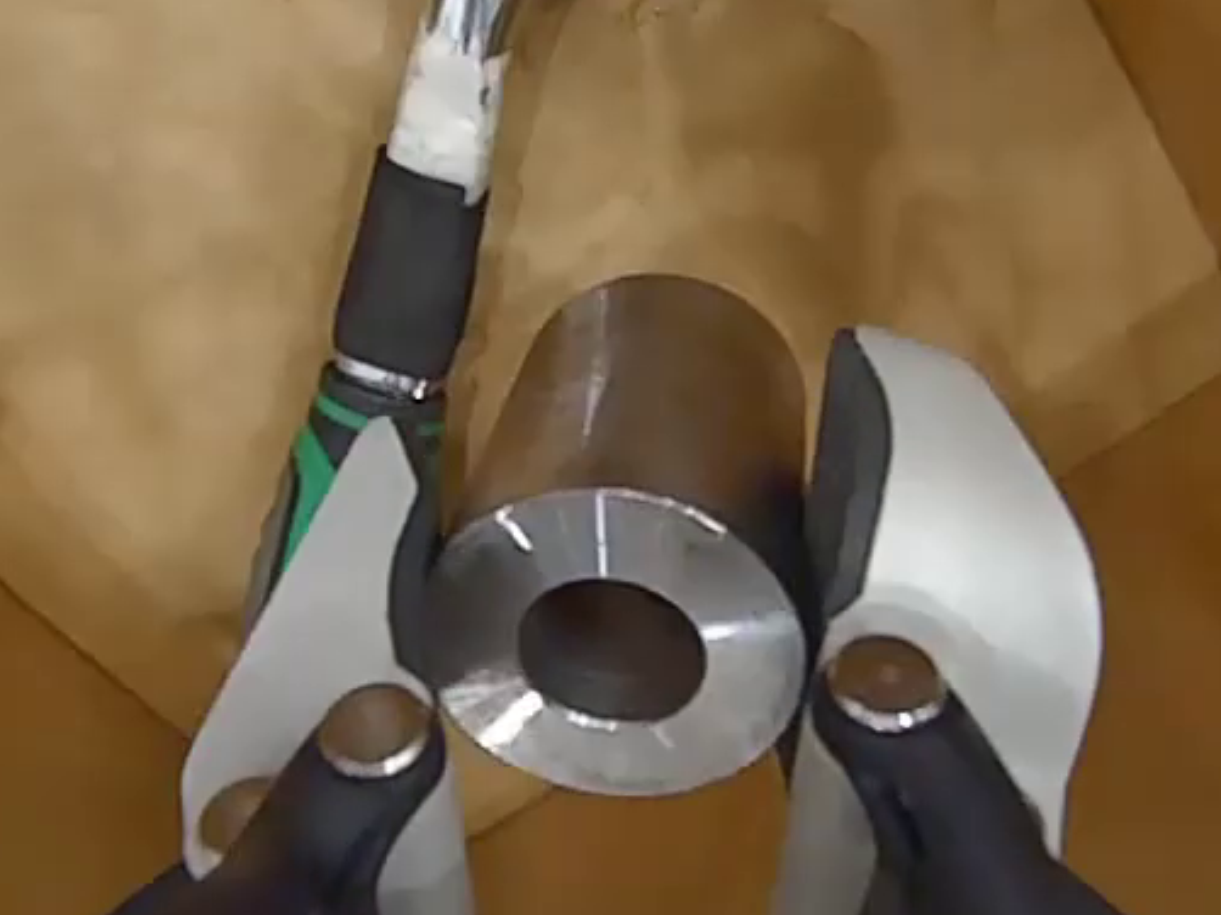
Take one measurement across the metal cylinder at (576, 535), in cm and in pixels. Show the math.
True span ≈ 3.1 cm
Opposite edges: (453, 535), (801, 535)
Apparent span = 801 - 453 = 348 px
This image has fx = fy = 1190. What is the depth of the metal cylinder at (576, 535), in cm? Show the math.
Distance from the camera = focal length × true span / apparent span = 1190 × 3.1 / 348 = 10.6 cm
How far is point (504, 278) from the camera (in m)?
0.20
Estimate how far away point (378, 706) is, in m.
0.09
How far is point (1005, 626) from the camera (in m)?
0.09
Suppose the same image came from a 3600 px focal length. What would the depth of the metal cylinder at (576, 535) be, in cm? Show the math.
Distance from the camera = focal length × true span / apparent span = 3600 × 3.1 / 348 = 32.1 cm
